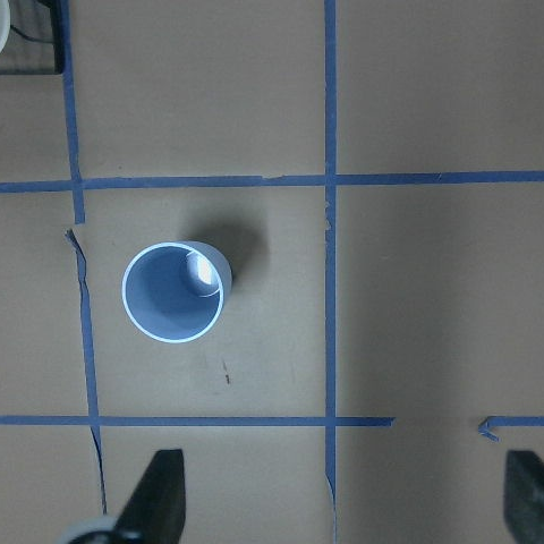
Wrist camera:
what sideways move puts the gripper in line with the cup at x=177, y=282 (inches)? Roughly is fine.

left: 5in

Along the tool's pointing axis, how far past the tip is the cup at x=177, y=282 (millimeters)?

around 341mm

